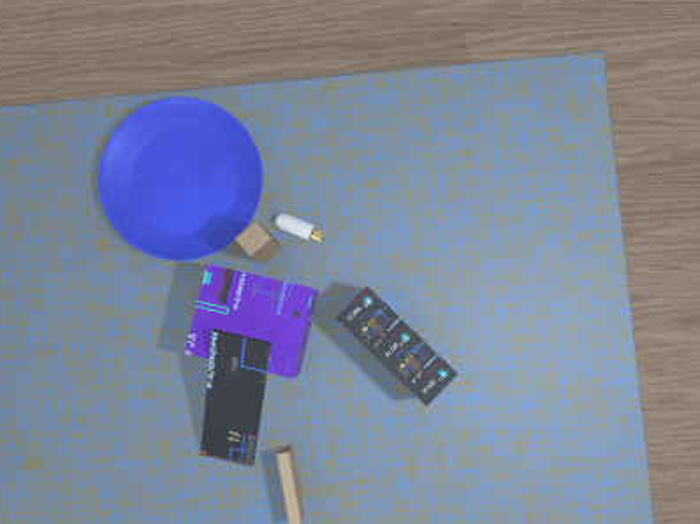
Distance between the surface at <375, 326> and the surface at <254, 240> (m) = 0.150
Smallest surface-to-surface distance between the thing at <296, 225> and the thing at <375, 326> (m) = 0.074
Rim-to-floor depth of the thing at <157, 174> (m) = 0.015
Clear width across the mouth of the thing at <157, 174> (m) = 0.181
